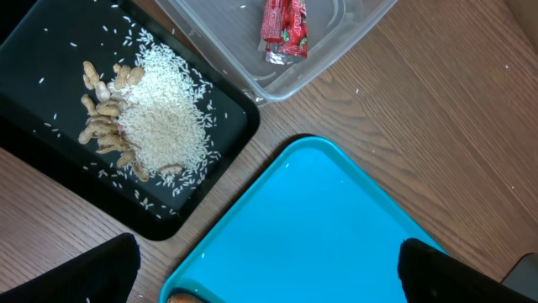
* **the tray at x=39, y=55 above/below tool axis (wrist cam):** up by 3.8 cm
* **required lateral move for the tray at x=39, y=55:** left
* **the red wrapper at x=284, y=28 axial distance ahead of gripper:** 22.9 cm
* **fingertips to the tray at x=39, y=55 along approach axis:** 23.0 cm
